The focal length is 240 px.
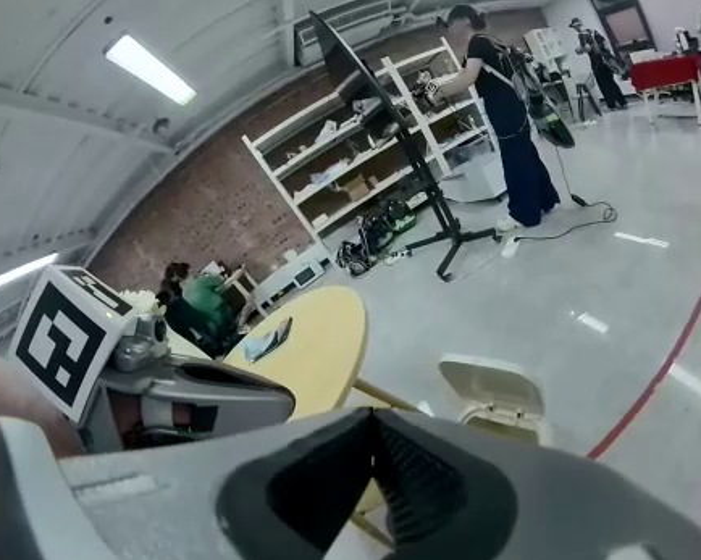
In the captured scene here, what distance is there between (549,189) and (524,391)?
72.95 inches

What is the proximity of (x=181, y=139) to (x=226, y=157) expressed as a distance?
726 millimetres

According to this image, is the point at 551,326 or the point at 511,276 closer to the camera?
the point at 551,326

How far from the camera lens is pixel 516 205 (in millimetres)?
1511

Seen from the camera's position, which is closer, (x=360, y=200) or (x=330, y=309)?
(x=330, y=309)

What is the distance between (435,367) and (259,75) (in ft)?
13.242

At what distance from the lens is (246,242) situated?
3.478m

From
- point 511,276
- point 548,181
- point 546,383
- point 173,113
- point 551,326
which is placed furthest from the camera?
point 173,113

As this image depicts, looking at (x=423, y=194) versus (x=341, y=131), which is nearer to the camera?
(x=341, y=131)

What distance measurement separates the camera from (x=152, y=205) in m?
3.072

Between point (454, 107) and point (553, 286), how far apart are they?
2996mm

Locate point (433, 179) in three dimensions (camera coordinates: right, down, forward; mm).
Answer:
(566, -700, 1574)

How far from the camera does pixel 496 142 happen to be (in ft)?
9.723

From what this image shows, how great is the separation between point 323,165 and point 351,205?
0.806 meters

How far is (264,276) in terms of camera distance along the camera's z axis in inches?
144.79

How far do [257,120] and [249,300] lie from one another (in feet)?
8.113

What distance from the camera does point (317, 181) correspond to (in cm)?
288.3

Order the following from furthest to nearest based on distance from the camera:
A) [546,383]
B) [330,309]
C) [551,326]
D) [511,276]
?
[511,276] → [551,326] → [546,383] → [330,309]

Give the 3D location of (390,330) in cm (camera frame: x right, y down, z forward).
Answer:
(26.1, 33.2, 158.1)

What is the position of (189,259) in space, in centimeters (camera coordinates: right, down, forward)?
(-242.4, -32.8, 338.7)

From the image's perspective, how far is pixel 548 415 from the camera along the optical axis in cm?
62.5

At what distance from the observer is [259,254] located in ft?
11.693

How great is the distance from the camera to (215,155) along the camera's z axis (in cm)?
304.6
